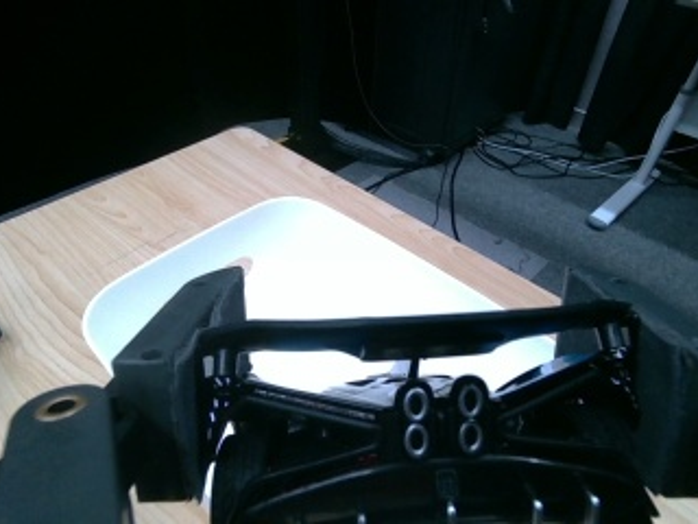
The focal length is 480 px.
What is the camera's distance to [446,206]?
1.645 m

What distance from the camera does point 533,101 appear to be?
2.028 meters

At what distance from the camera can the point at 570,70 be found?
188.2 cm

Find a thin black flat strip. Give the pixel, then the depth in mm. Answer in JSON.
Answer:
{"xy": [413, 330], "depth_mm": 74}

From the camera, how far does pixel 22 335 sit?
0.443 m

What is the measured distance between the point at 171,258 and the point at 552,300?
0.367 meters

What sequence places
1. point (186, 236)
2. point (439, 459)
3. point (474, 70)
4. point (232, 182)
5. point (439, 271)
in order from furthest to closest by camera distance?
1. point (474, 70)
2. point (232, 182)
3. point (186, 236)
4. point (439, 271)
5. point (439, 459)

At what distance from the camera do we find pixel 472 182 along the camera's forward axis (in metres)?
1.748

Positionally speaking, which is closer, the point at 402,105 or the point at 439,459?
the point at 439,459

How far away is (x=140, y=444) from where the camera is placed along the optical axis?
0.068 meters

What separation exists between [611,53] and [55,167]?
1.812 meters

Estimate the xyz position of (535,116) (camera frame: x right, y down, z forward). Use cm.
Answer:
(82.0, -63.8, 205.7)

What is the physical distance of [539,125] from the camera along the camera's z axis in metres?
2.058

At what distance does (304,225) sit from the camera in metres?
0.371

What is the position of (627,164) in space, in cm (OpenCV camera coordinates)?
(109.2, -38.1, 182.3)

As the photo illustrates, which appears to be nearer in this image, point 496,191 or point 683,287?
point 683,287

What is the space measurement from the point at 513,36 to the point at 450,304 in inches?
68.38

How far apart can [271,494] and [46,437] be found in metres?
0.032
